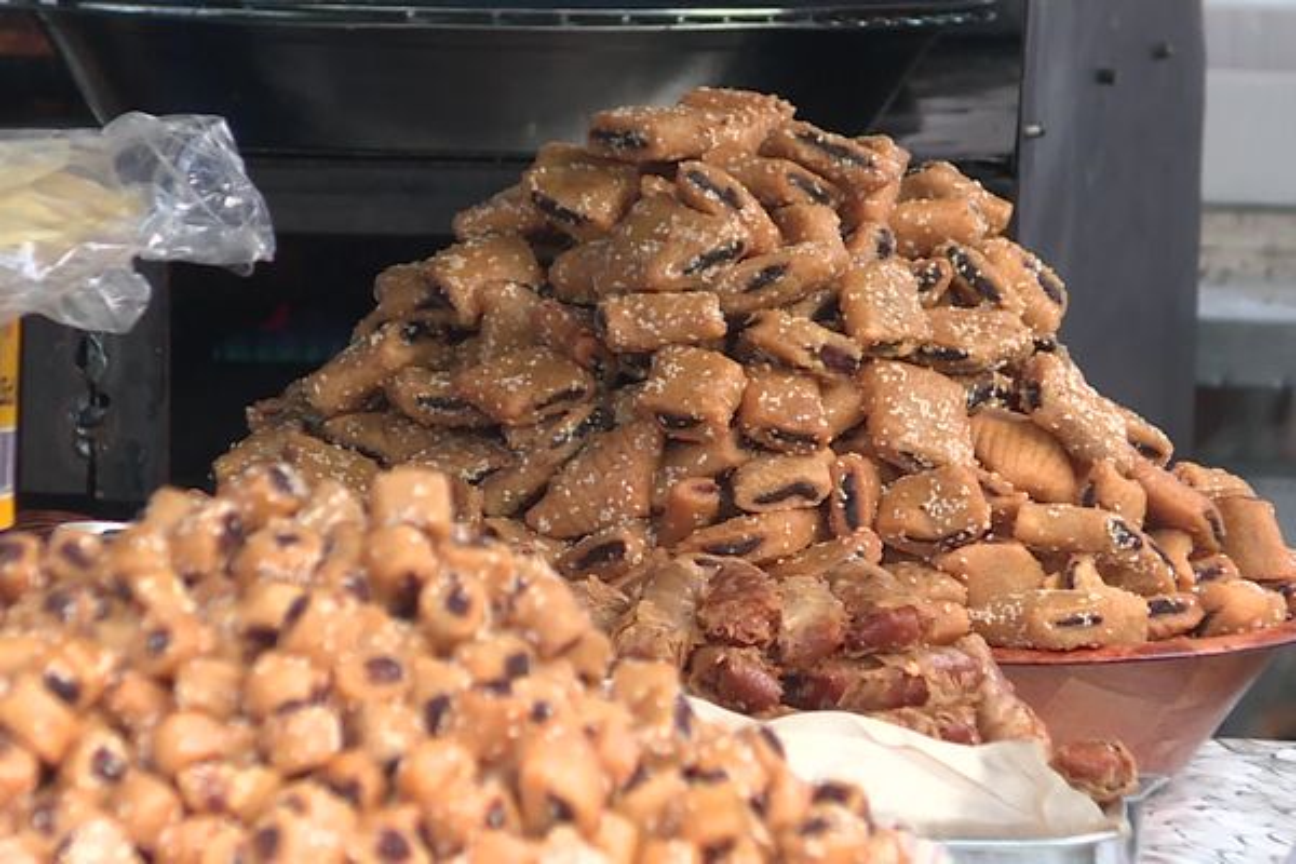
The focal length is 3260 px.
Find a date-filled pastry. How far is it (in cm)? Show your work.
Pixel: (1063, 618)
Opposite edges: (973, 621), (1145, 616)
Size in pixels = sqrt((1145 - 973)^2 + (621 - 616)^2) = 172 px
Actual size: about 5.9 cm
Distance from the camera = focal length * actual size / size in pixels = 3260 * 5.9 / 172 = 111.8 cm
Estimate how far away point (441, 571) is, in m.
0.782
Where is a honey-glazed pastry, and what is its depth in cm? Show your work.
Pixel: (685, 126)
Opposite edges: (590, 141), (791, 111)
Size in pixels = sqrt((791 - 590)^2 + (141 - 111)^2) = 203 px
Actual size: about 7.6 cm
Distance from the camera = focal length * actual size / size in pixels = 3260 * 7.6 / 203 = 122.0 cm
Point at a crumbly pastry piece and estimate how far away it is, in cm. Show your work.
Pixel: (776, 277)
Opposite edges: (720, 297), (841, 262)
Size in pixels = sqrt((841 - 720)^2 + (297 - 262)^2) = 126 px
Actual size: about 4.5 cm
Distance from the camera = focal length * actual size / size in pixels = 3260 * 4.5 / 126 = 116.4 cm
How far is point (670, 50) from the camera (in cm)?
139.8
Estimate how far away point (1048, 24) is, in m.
1.520
